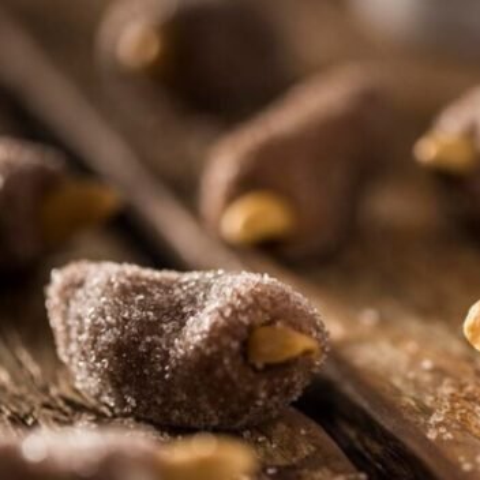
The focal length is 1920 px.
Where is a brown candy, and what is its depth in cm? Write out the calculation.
Location: (186, 341)
Edges: (52, 322), (322, 360)
Apparent span = √((322 − 52)² + (360 − 322)²) = 273 px
Real span ≈ 3.1 cm
Depth = focal length × real span ÷ apparent span = 1920 × 3.1 ÷ 273 = 21.8 cm
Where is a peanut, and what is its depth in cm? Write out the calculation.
Location: (257, 218)
Edges: (220, 227), (292, 210)
Apparent span = √((292 − 220)² + (227 − 210)²) = 74 px
Real span ≈ 1.0 cm
Depth = focal length × real span ÷ apparent span = 1920 × 1.0 ÷ 74 = 25.9 cm
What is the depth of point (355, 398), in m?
0.237
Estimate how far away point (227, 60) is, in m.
0.303
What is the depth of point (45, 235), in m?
0.261
